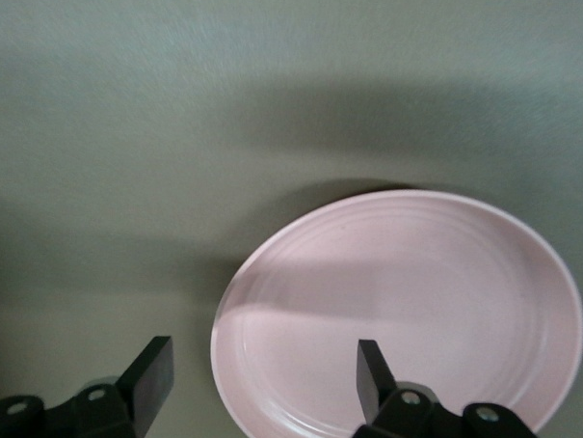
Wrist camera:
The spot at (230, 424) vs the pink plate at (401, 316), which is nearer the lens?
pink plate at (401, 316)
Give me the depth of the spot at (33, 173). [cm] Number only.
19.9
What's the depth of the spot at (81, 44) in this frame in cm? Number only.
17.7
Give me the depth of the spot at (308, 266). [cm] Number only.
20.8
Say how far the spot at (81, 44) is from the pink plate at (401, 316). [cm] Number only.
22.2
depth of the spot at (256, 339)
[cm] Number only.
22.0
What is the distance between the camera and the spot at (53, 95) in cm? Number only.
18.5
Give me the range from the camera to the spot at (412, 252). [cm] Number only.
20.7
